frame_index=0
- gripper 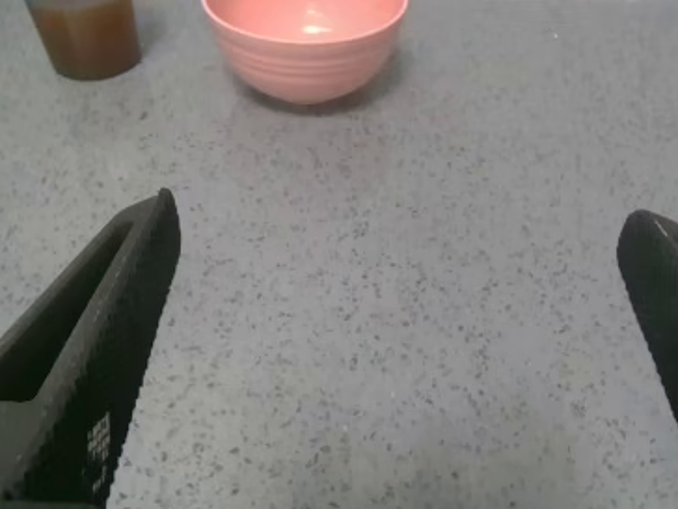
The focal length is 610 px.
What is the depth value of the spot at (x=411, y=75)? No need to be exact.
It's 20 in away.
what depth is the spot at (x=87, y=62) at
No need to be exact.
The depth is 18 in.
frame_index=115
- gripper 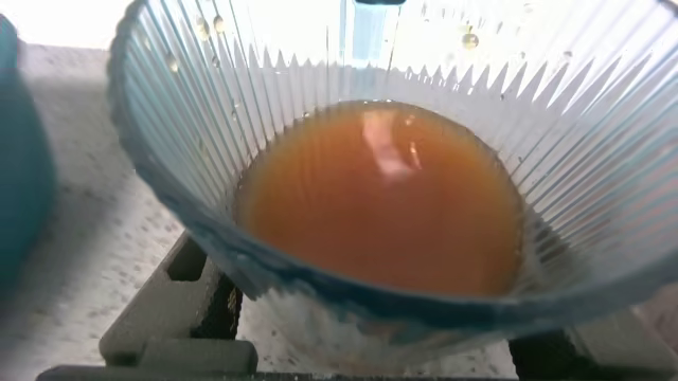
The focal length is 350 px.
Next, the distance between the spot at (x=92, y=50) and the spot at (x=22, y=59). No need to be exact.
About 2 in.
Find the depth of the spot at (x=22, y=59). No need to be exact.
About 10 in from the camera.
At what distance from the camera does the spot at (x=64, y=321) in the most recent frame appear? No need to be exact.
That's 6 in.
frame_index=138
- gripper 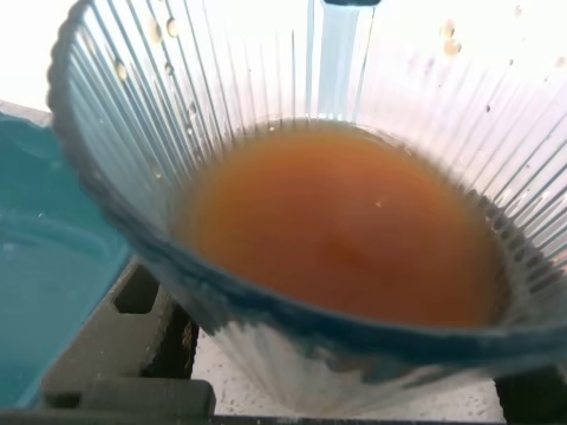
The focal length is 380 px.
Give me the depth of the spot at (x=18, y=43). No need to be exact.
Close to 12 in.
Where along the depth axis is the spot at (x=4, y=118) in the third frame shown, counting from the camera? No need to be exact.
The depth is 10 in.
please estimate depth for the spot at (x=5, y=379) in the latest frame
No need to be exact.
9 in or so.
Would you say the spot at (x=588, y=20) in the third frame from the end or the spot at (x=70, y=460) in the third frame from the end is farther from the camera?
The spot at (x=588, y=20) in the third frame from the end is farther.
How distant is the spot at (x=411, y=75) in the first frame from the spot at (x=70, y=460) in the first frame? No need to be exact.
About 18 in, straight-line.
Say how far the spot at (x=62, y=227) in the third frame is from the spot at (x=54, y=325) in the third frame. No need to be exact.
Just about 3 in.
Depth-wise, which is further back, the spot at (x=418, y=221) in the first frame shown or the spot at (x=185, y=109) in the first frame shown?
The spot at (x=185, y=109) in the first frame shown is the more distant one.
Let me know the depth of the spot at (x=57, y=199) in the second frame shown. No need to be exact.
I'd say 7 in.
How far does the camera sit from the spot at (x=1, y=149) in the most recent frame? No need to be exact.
10 in.
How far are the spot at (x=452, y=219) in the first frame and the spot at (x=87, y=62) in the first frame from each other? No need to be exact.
The distance is about 12 in.
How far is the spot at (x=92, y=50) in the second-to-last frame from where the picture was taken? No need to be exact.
Approximately 10 in.
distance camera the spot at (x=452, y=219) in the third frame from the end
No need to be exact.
About 15 in.
